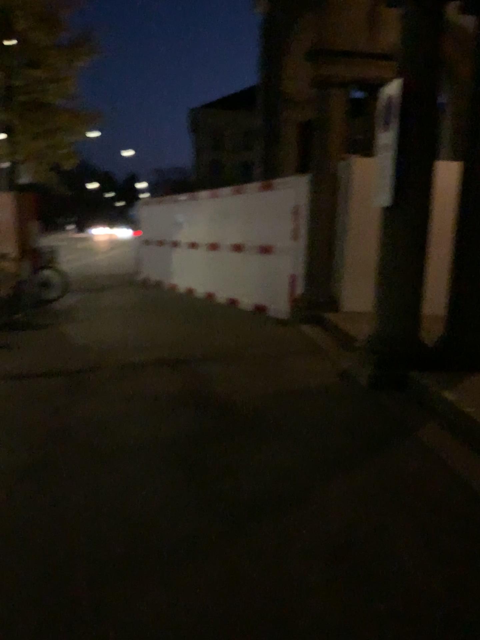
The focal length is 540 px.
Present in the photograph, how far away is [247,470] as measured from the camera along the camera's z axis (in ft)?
10.1

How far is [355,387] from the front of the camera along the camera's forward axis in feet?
15.3

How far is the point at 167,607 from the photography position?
1.93 metres

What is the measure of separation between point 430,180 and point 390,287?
0.96 meters

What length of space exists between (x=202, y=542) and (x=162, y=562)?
22 centimetres

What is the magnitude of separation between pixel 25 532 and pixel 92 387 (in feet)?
7.48

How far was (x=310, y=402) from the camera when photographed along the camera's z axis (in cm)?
429

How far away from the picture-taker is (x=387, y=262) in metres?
4.64

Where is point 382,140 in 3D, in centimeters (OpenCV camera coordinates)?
(120, -145, 452)

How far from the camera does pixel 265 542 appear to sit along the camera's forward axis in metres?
2.36

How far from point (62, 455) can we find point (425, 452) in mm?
2225

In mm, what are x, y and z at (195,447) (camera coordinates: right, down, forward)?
(-276, 844, 3389)

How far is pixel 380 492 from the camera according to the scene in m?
2.84

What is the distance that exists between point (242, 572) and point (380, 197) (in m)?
3.39

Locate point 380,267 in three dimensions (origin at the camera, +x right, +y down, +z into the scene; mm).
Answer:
(1218, -393, 4668)

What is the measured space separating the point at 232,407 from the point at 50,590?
88.4 inches

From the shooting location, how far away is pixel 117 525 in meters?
2.48

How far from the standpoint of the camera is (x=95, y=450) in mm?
3336
